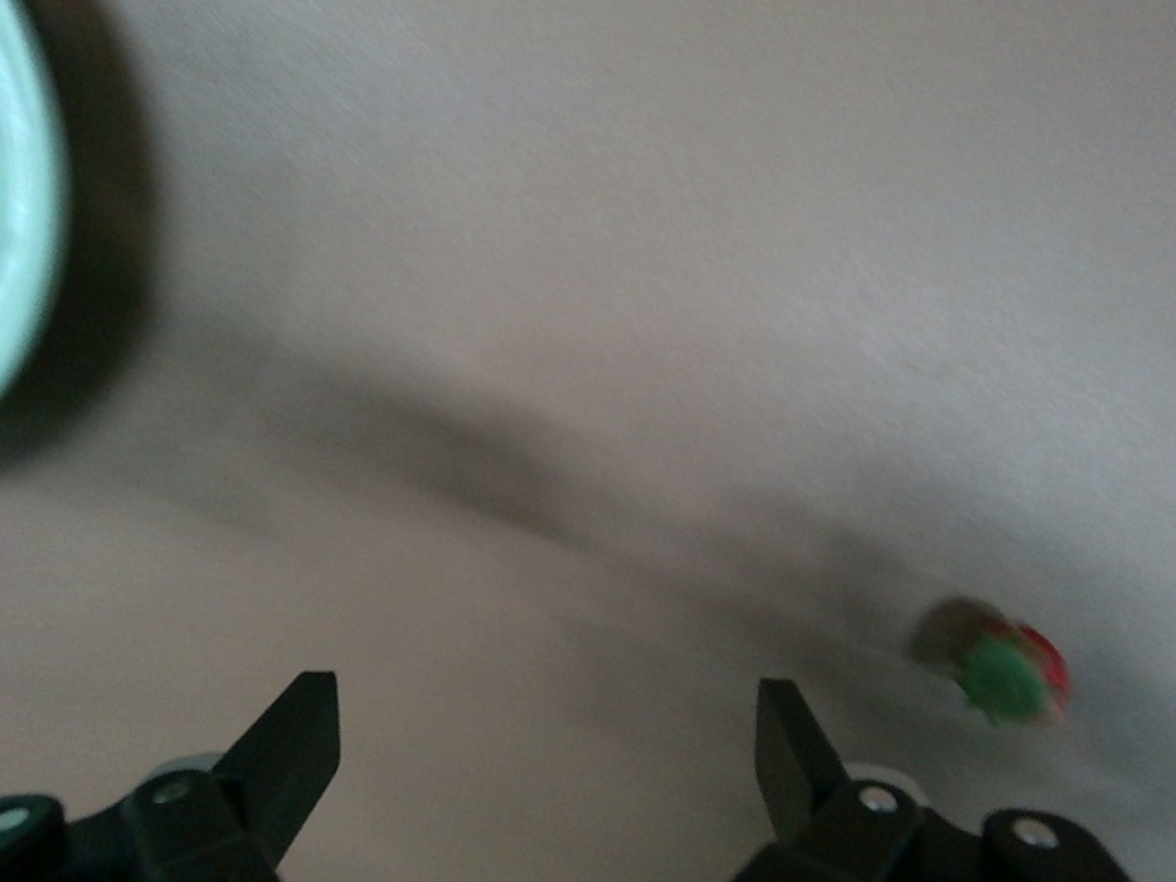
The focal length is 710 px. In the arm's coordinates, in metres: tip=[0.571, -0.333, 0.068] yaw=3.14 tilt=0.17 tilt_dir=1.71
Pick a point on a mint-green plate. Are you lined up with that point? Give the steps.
Mint-green plate: pixel (33, 210)
Spot straight below the gripper: (556, 586)
Offset right in the picture: about -0.125 m
Offset up in the picture: about 0.118 m
Picture right, in the arm's axes = (cos(yaw), sin(yaw)) = (cos(3.14), sin(3.14)) = (-1.000, 0.002)
Picture up, in the arm's axes = (-sin(yaw), cos(yaw)) = (-0.002, -1.000)
Move = offset right * picture right + offset up * picture up = -0.125 * (-1.000, 0.002) + 0.118 * (-0.002, -1.000) = (0.125, -0.118) m
Goal = tip + move = (0.571, -0.333) + (0.125, -0.118) = (0.696, -0.451) m
Distance to move = sqrt(0.125^2 + (-0.118)^2) = 0.172 m
Lined up (within 0.02 m)? 0.172 >= 0.02, so no
